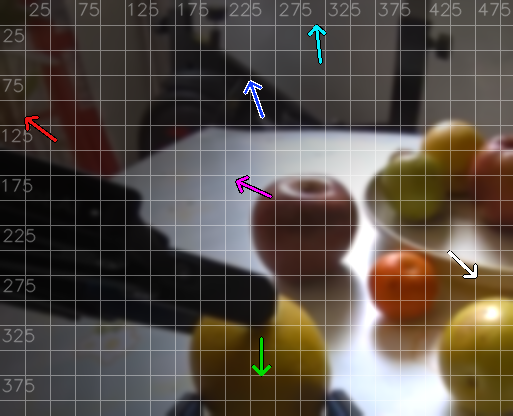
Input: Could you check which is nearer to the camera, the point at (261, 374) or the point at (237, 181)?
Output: The point at (261, 374)
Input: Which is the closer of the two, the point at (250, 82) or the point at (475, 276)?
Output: The point at (475, 276)
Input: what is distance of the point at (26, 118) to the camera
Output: Approximately 79 centimetres
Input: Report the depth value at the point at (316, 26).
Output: Approximately 116 centimetres
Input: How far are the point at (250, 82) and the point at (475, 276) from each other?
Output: Approximately 90 centimetres
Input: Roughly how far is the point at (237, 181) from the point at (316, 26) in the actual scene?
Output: Approximately 89 centimetres
